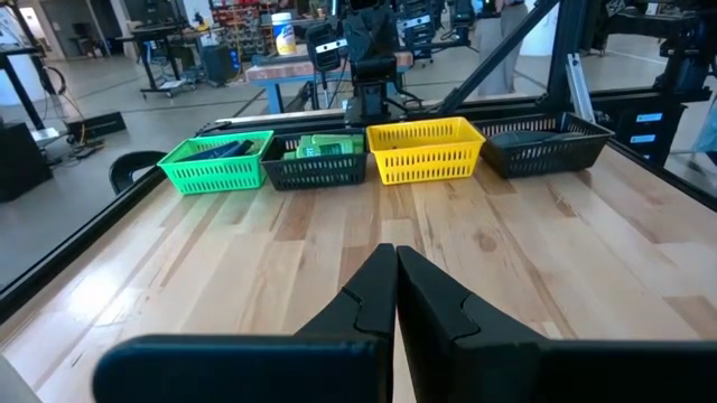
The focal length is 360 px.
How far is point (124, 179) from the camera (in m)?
0.604
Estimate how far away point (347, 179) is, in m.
0.519
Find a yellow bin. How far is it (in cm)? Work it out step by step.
Pixel: (427, 150)
Opposite edges: (375, 156), (481, 144)
Span in the image = √((481 − 375)² + (156 − 144)²) = 107 px
Physical span ≈ 14.1 cm
Distance = focal length × physical span ÷ span in the image = 360 × 14.1 ÷ 107 = 47.4 cm
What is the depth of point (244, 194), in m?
0.538
